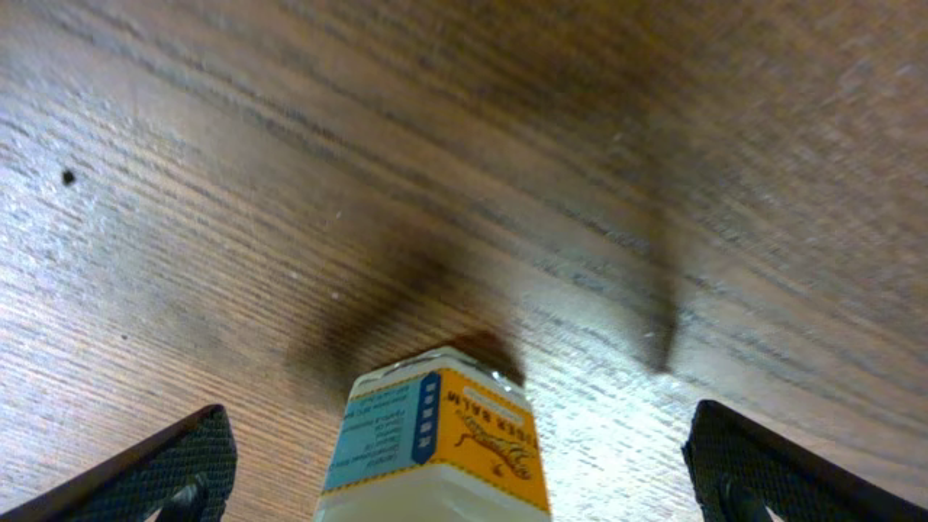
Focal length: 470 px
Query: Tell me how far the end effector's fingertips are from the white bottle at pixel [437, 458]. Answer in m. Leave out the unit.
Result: 0.02
